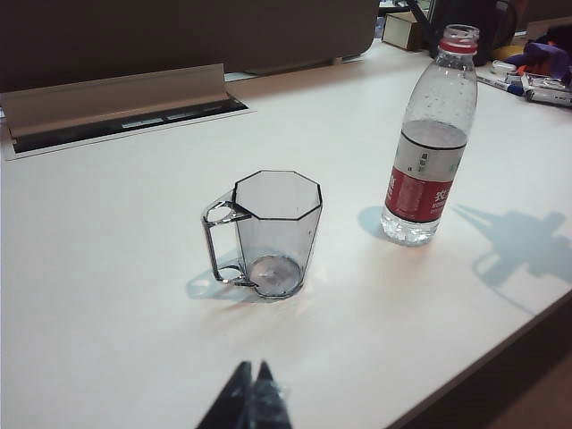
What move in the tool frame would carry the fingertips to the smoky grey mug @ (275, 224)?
0.8cm left, 8.8cm down and 22.2cm forward

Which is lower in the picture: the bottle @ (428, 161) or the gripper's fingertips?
the gripper's fingertips

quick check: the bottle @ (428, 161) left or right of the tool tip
right

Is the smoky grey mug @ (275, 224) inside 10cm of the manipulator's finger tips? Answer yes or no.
no

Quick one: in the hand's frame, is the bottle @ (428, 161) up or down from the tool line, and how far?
6.7cm down

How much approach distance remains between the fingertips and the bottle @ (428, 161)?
31.2cm

